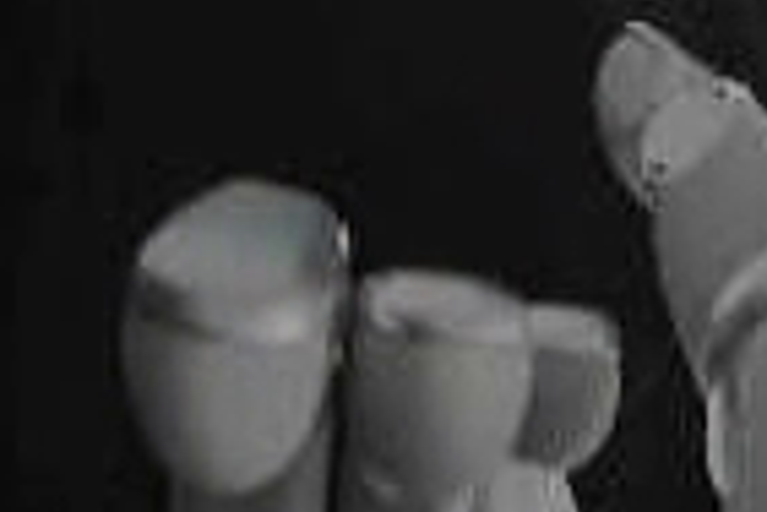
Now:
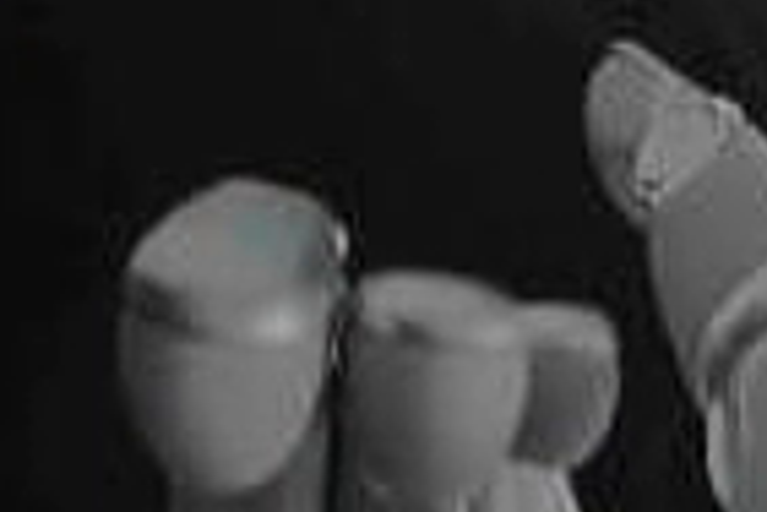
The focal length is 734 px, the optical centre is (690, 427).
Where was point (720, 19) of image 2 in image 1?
out of view
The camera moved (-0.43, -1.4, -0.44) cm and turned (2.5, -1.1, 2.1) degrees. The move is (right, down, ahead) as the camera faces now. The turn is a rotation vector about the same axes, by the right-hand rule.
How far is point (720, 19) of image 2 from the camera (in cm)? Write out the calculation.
Same point in image 1: out of view, so can't triangulate
Estimated depth ≈ 101.1 cm
